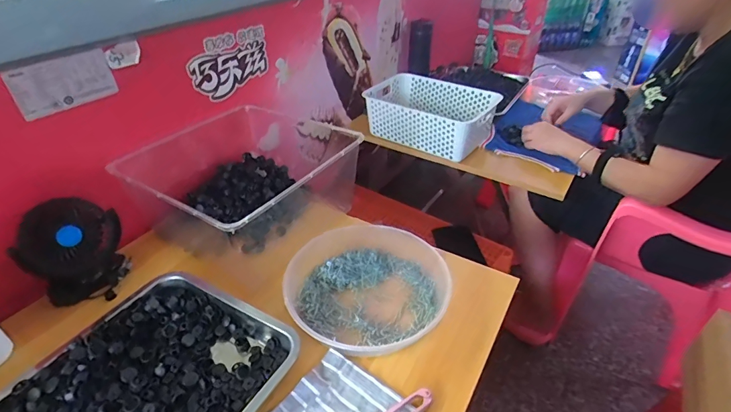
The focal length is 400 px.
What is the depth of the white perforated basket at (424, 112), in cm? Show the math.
Endpoints: (362, 96), (491, 126)
Real size ≈ 34.6 cm
Size in the image = sqrt((491 - 362)^2 + (126 - 96)^2) = 132 px
Depth = focal length * real size / size in the image = 400 * 34.6 / 132 = 104.8 cm
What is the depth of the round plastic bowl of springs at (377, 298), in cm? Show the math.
Endpoints: (282, 290), (452, 290)
Real size ≈ 24.4 cm
Size in the image = 452 - 282 = 170 px
Depth = focal length * real size / size in the image = 400 * 24.4 / 170 = 57.4 cm
